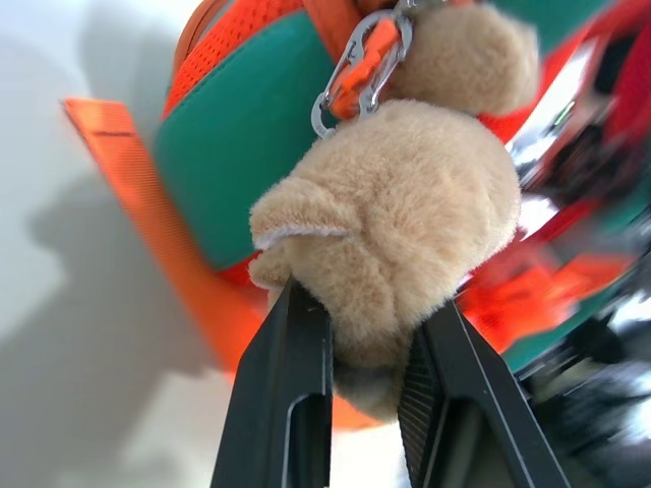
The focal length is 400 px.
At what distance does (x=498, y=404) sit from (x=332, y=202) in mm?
41

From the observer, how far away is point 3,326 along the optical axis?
0.369 ft

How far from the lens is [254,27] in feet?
0.398

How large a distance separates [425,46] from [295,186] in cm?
4.2

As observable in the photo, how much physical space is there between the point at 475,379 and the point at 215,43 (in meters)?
0.133

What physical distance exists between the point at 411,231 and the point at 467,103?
3.5 centimetres

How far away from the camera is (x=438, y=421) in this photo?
62 millimetres

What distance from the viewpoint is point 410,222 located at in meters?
0.067

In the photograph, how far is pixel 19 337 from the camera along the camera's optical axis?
11.4cm

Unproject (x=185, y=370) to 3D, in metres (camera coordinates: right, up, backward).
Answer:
(-0.051, -0.046, -0.145)

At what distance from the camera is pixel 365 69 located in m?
0.085

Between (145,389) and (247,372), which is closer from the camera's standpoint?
(247,372)

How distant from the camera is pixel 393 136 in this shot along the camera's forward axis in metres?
0.075

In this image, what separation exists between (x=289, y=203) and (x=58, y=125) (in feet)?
0.442

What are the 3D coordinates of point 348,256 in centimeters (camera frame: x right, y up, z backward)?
(0.4, -0.2, -6.8)

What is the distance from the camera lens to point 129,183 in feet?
0.534

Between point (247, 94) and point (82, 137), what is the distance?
83 millimetres

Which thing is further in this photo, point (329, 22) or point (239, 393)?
point (329, 22)

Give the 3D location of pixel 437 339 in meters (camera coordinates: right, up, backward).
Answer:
(0.018, -0.015, -0.064)

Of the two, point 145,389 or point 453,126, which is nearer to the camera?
point 453,126

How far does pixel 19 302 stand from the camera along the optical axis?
0.117 m
